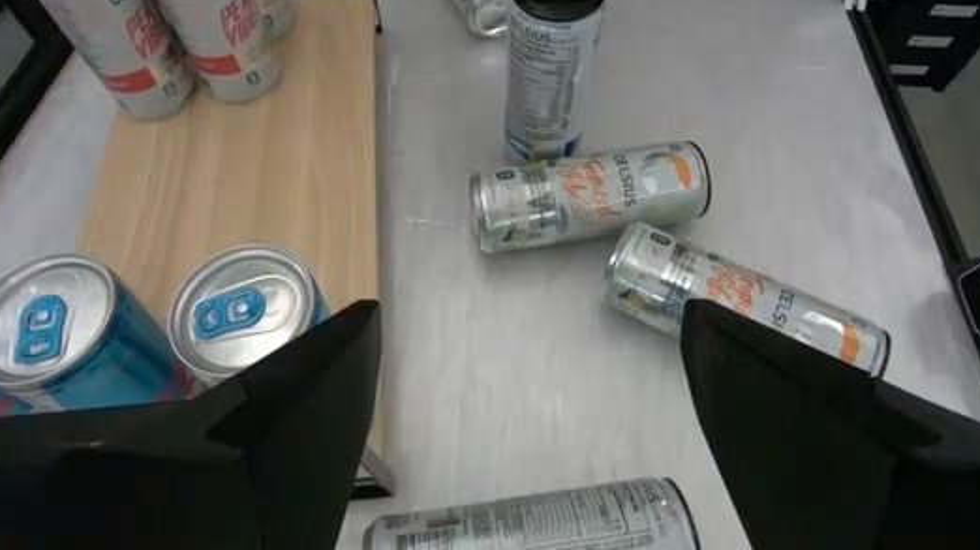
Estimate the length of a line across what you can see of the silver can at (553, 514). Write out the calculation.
Real span ≈ 13.3 cm
Edge pixels: (412, 514), (689, 514)
Apparent span = 689 − 412 = 277 px
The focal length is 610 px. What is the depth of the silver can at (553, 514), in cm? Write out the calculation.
Depth = focal length × real span / apparent span = 610 × 13.3 / 277 = 29.3 cm
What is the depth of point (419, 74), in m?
0.53
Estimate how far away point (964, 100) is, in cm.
155.2
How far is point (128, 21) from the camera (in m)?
0.38
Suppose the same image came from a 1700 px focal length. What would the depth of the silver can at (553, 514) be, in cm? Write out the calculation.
Depth = focal length × real span / apparent span = 1700 × 13.3 / 277 = 81.6 cm
